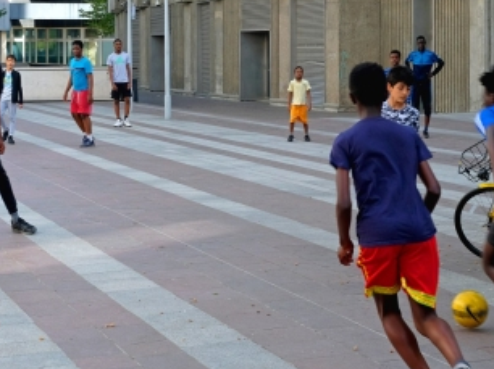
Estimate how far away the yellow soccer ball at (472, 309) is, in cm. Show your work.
Edge pixels: (469, 290), (469, 329)
True span ~ 23.6 cm
Span in pixels = 329 - 290 = 39 px
Focal length ~ 1260 px
Depth = focal length * true span / span in pixels = 1260 * 23.6 / 39 = 762.5 cm
